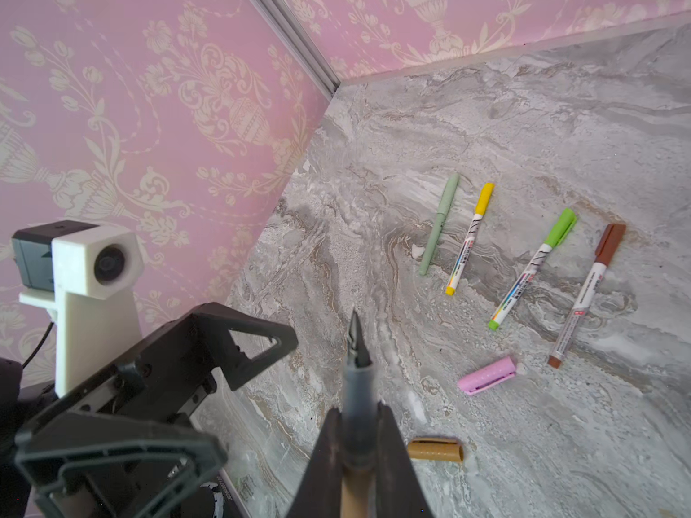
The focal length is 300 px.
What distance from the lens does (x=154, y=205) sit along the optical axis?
0.582 metres

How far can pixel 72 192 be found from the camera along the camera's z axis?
50.2cm

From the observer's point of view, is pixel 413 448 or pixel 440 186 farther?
pixel 440 186

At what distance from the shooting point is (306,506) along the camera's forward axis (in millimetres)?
61

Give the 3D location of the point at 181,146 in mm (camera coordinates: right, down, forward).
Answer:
(-313, -203, 586)

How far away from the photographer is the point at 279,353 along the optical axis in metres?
0.219

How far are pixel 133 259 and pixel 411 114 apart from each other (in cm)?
47.6

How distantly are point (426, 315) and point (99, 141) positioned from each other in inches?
22.72

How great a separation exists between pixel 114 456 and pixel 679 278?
40.0cm

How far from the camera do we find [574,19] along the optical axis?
38.9 cm

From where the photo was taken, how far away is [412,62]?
0.586 meters

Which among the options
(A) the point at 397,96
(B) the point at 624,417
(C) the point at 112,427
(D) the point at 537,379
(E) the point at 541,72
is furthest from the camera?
(A) the point at 397,96

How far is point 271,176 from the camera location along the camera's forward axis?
725 millimetres

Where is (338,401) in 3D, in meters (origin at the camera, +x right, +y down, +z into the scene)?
(-0.008, 0.171, 0.395)

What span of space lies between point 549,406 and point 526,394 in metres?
0.019

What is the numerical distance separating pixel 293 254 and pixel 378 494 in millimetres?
515

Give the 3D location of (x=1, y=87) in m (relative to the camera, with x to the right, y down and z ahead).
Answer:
(-0.472, -0.221, 0.428)

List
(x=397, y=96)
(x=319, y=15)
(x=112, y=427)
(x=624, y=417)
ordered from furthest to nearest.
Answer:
(x=319, y=15) > (x=397, y=96) > (x=624, y=417) > (x=112, y=427)

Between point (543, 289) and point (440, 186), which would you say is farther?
point (440, 186)

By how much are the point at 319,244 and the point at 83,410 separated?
1.291 ft

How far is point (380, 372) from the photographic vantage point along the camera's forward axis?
37.4 centimetres

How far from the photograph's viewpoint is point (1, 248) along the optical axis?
1.534 feet

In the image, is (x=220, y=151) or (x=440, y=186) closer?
(x=440, y=186)
